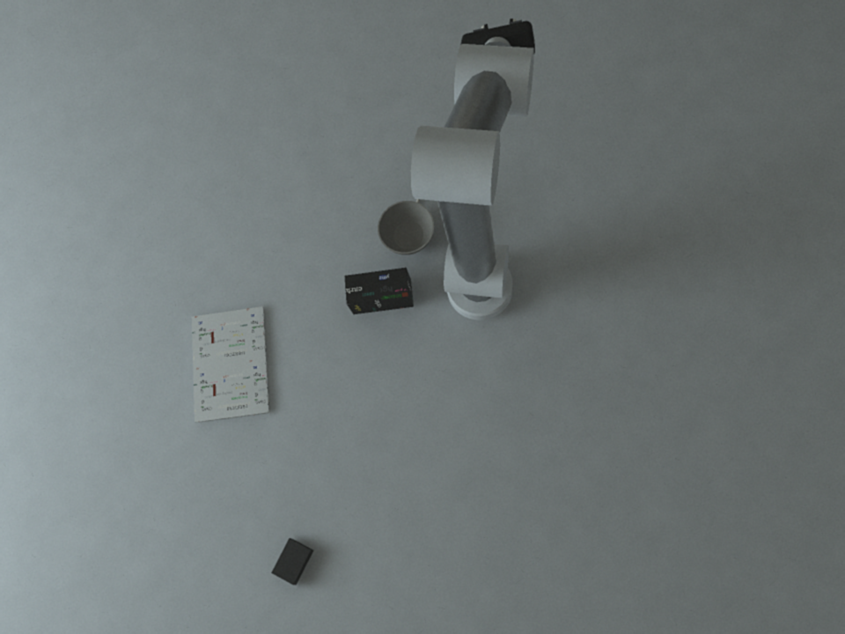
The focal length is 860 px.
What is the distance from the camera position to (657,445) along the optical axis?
5.366 feet

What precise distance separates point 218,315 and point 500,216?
629 millimetres

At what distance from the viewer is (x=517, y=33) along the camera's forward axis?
1.444 meters

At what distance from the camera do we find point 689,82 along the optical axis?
6.067 feet

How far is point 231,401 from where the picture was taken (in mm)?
1752

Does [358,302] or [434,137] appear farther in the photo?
[358,302]

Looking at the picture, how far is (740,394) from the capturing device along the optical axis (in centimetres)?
164.4

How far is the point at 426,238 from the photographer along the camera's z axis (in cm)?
180.1

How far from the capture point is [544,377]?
5.575ft

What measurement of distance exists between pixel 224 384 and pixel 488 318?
558 millimetres

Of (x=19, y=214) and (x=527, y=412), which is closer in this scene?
(x=527, y=412)

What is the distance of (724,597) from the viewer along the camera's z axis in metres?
1.544

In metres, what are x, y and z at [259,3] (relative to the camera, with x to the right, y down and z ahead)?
(-0.388, -0.744, 2.043)

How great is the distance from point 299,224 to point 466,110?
0.717 m

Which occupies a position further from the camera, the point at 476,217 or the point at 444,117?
the point at 444,117

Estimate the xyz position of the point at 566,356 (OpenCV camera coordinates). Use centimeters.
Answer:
(28.6, 7.8, 170.6)

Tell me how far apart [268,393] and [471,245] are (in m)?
0.586
